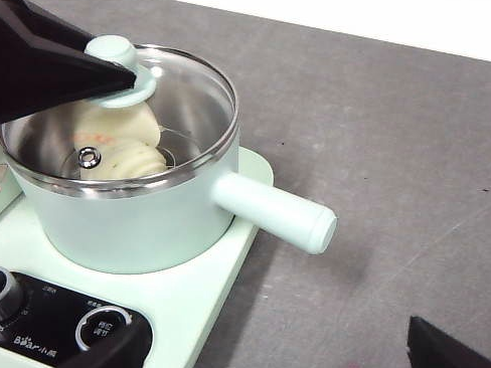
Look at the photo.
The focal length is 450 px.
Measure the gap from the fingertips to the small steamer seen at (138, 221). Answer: approx 7.4 in
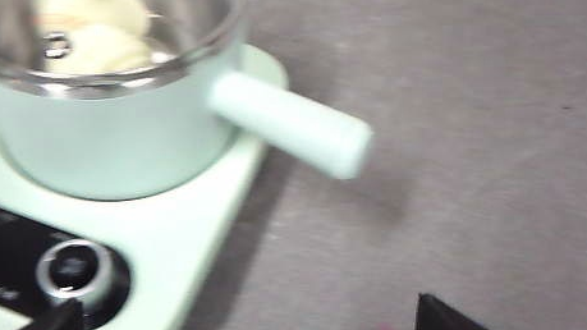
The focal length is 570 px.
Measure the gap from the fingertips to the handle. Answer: approx 6.7 in
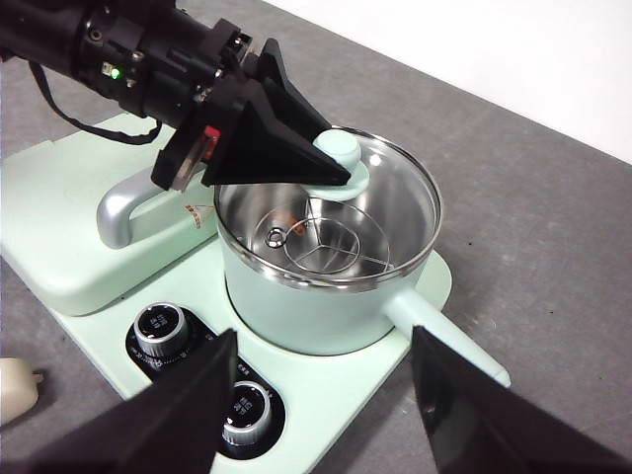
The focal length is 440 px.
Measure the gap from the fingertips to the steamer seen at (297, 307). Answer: approx 6.1 in
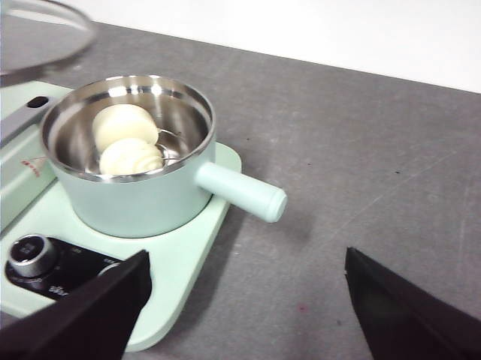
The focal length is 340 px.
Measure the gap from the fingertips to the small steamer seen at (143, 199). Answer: approx 7.5 in
